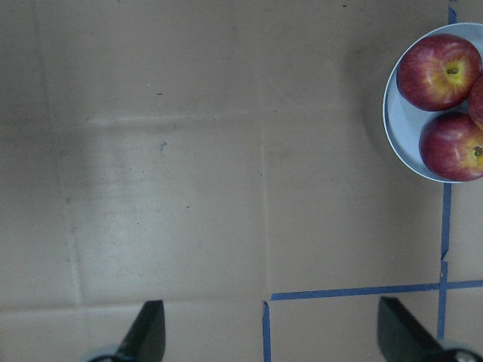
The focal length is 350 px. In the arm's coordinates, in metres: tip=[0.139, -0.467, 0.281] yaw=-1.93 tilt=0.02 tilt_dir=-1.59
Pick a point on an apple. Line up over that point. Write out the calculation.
Apple: at (438, 71)
Going straight down, the gripper lands at: (250, 206)
Gap right in the picture ≈ 0.188 m
Gap up in the picture ≈ 0.146 m
Picture right, in the arm's axes = (cos(yaw), sin(yaw)) = (cos(-1.93), sin(-1.93)) = (-0.352, -0.936)
Picture up, in the arm's axes = (-sin(yaw), cos(yaw)) = (0.936, -0.352)
Move = gap right · picture right + gap up · picture up = 0.188 · (-0.352, -0.936) + 0.146 · (0.936, -0.352) = (0.070, -0.227) m
New position = tip + move = (0.139, -0.467) + (0.070, -0.227) = (0.209, -0.694) m
Distance to move = √(0.070² + (-0.227)²) = 0.238 m
Lined up to begin with (within 0.02 m)? 0.238 ≥ 0.02, so no
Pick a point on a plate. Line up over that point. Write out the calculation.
Plate: at (404, 121)
Going straight down, the gripper lands at: (250, 206)
Gap right in the picture ≈ 0.186 m
Gap up in the picture ≈ 0.102 m
Picture right, in the arm's axes = (cos(yaw), sin(yaw)) = (cos(-1.93), sin(-1.93)) = (-0.352, -0.936)
Picture up, in the arm's axes = (-sin(yaw), cos(yaw)) = (0.936, -0.352)
Move = gap right · picture right + gap up · picture up = 0.186 · (-0.352, -0.936) + 0.102 · (0.936, -0.352) = (0.030, -0.210) m
New position = tip + move = (0.139, -0.467) + (0.030, -0.210) = (0.169, -0.677) m
Distance to move = √(0.030² + (-0.210)²) = 0.212 m
Lined up to begin with (within 0.02 m)? 0.212 ≥ 0.02, so no
